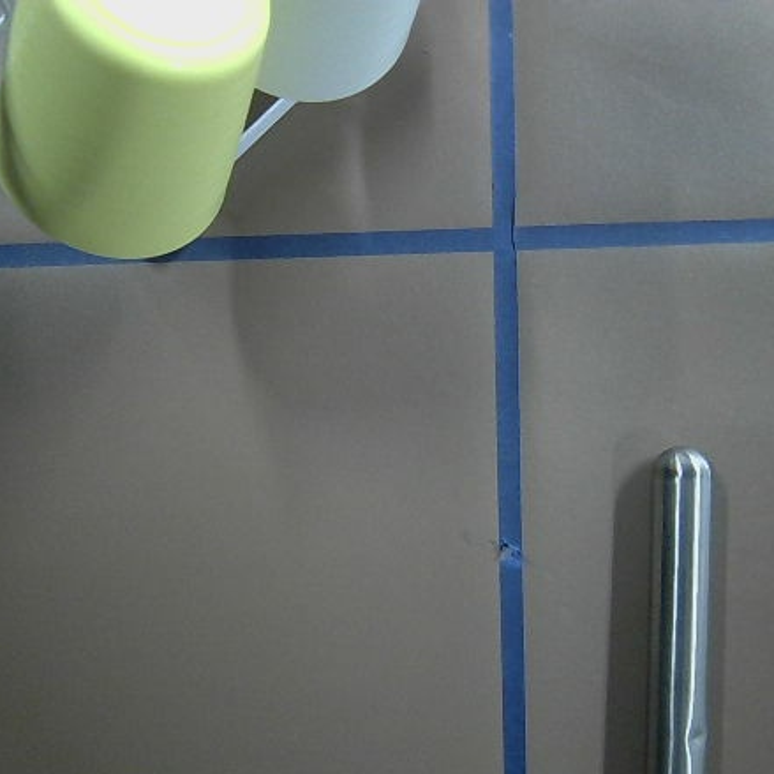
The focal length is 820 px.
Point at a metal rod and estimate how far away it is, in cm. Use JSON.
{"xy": [681, 603], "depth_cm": 33.7}
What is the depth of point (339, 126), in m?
0.34
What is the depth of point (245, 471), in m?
0.35
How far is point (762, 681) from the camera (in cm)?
35.5
